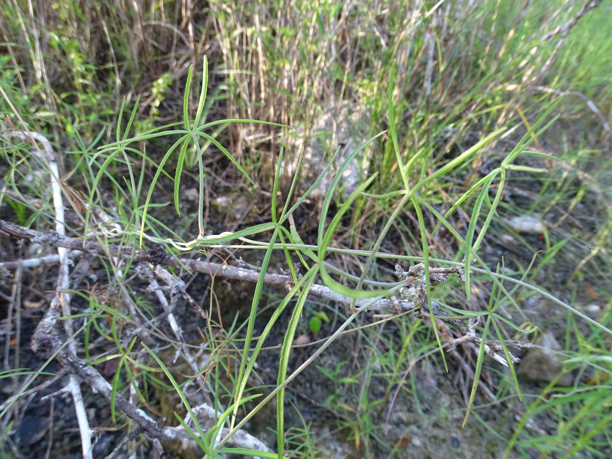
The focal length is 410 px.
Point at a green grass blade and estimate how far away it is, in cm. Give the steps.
Location: (477, 370)
Edges: (464, 426), (489, 314)
Apparent size = sqrt((489 - 464)**2 + (426 - 314)**2) = 115 px
Real size ~ 7.4 cm
Depth = focal length * real size / apparent size = 410 * 7.4 / 115 = 26.4 cm
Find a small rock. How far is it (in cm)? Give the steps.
Location: (544, 362)
Edges: (542, 381), (546, 332)
Apparent size = sqrt((546 - 542)**2 + (381 - 332)**2) = 49 px
Real size ~ 6.6 cm
Depth = focal length * real size / apparent size = 410 * 6.6 / 49 = 55.2 cm
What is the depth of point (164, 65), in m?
0.747
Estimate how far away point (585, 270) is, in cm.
61.8
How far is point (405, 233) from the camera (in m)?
0.641
